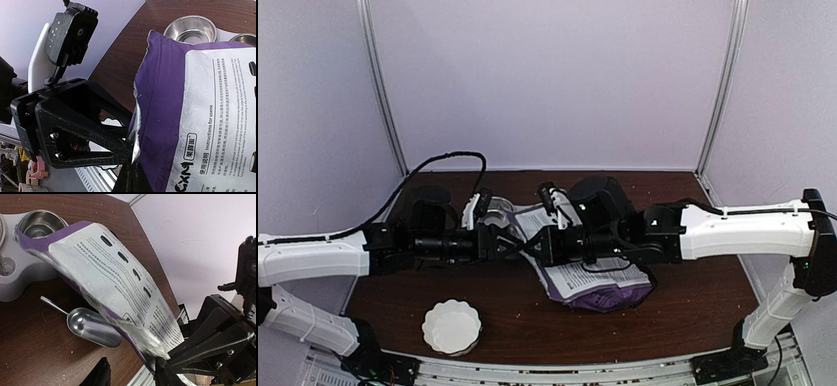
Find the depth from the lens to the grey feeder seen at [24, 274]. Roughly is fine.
0.17 metres
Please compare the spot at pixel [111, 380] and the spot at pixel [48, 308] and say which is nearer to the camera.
the spot at pixel [48, 308]
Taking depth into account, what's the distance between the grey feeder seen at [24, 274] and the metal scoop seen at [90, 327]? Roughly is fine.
0.16 metres
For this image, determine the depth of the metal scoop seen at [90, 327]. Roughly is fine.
0.25 metres
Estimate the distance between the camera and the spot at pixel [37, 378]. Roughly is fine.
0.16 metres
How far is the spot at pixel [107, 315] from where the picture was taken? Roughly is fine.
0.11 metres
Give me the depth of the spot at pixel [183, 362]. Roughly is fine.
0.09 metres
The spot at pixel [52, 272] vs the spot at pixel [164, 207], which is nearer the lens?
the spot at pixel [52, 272]
